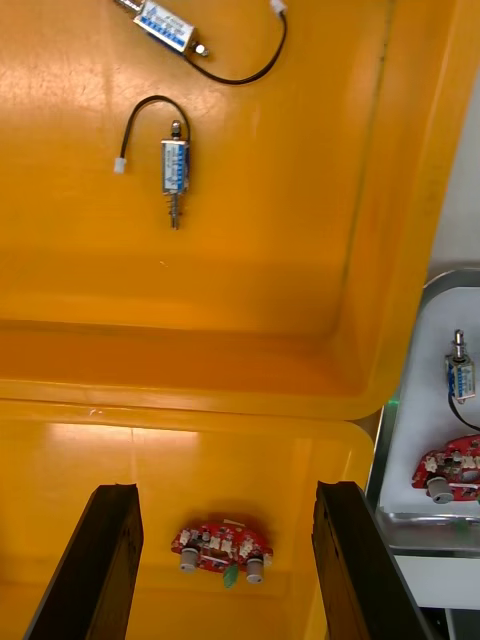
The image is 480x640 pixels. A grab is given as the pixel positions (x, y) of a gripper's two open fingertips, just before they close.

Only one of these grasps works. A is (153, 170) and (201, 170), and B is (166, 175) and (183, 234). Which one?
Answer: A

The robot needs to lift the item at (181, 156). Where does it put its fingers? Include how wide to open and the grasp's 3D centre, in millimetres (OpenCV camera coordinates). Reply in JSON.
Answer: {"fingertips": [[147, 176], [208, 178]], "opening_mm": 37, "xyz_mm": [-32, -80, 236]}

